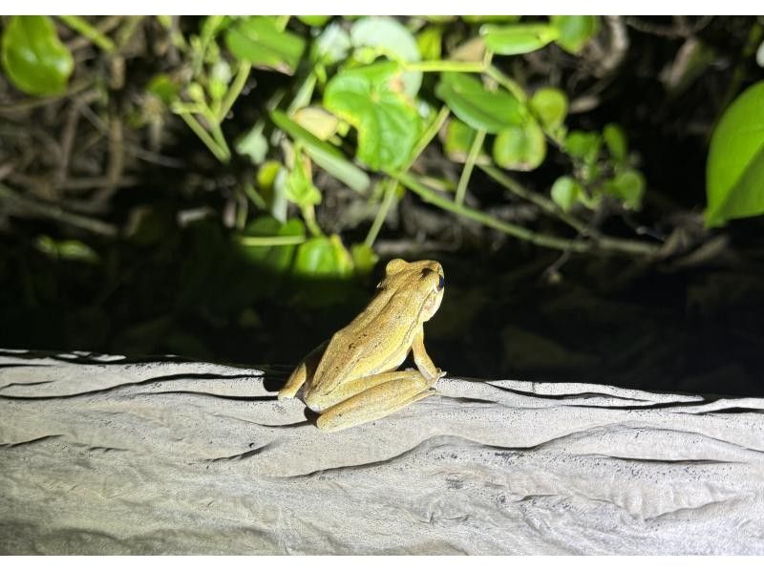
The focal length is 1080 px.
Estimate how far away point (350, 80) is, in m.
0.28
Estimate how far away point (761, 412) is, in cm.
26.1
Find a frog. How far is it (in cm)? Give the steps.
Location: (375, 353)
Endpoints: (316, 424), (442, 267)
Apparent span = √((442 - 316)² + (424 - 267)²) = 201 px
Physical span ≈ 5.1 cm
Distance from the camera = focal length · physical span / apparent span = 1080 · 5.1 / 201 = 27.4 cm
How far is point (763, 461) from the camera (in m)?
0.25
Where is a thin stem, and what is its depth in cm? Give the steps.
Location: (524, 232)
Endpoints: (391, 175), (656, 253)
Apparent span = √((656 - 391)² + (253 - 175)²) = 276 px
Physical span ≈ 9.4 cm
Distance from the camera = focal length · physical span / apparent span = 1080 · 9.4 / 276 = 36.8 cm
